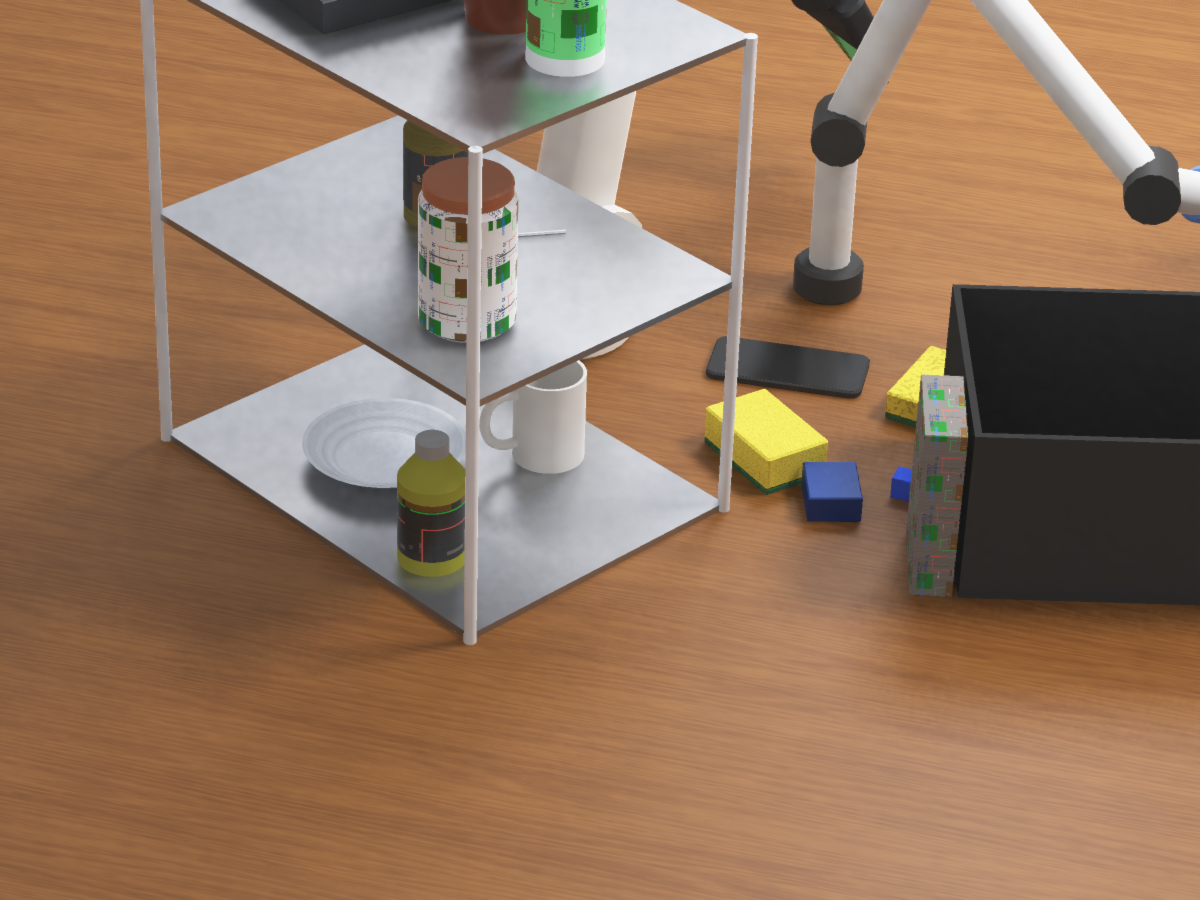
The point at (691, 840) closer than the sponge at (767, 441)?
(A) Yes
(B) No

A

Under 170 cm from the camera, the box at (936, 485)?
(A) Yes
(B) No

B

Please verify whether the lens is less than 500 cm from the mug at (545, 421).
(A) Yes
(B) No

A

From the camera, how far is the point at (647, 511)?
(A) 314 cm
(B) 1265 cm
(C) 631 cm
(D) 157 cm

A

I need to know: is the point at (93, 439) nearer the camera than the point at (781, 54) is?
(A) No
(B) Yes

B

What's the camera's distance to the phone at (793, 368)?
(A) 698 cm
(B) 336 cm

B

